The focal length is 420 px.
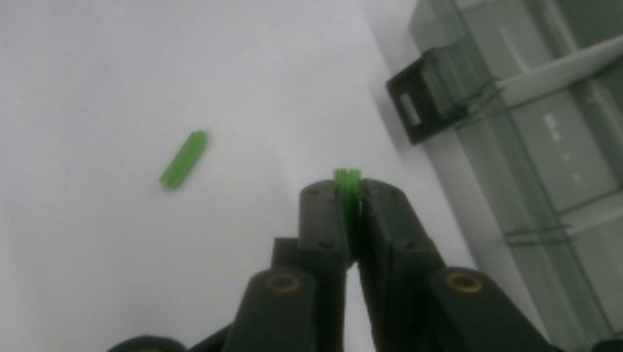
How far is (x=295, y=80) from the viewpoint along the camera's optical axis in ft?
0.567

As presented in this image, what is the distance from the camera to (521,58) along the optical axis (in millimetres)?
174

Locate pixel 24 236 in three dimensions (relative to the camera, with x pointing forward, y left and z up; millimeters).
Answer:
(161, 111, -24)

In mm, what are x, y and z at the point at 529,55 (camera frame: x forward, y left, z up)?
(174, -90, 50)

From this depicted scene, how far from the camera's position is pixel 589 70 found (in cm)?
15.7

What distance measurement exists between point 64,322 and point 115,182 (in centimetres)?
5.5

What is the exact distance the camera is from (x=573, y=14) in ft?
0.557

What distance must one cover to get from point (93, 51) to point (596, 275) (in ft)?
0.716

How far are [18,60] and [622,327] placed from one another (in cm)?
26.0

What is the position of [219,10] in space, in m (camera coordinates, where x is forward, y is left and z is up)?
(0.179, 0.039, 0.070)

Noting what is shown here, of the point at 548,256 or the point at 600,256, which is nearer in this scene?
the point at 548,256

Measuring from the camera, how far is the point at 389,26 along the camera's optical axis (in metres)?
0.178

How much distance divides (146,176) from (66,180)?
32 mm

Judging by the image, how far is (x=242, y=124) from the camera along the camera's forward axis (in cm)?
16.9

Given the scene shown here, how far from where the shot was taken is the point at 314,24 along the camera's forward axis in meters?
0.178

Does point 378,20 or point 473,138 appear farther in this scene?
point 378,20

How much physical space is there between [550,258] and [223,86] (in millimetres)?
133

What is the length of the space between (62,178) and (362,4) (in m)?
0.142

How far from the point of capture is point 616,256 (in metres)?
0.159

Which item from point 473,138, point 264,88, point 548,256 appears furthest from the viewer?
point 264,88

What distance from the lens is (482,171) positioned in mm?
155

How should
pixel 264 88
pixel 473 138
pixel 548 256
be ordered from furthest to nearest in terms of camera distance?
pixel 264 88 > pixel 473 138 > pixel 548 256
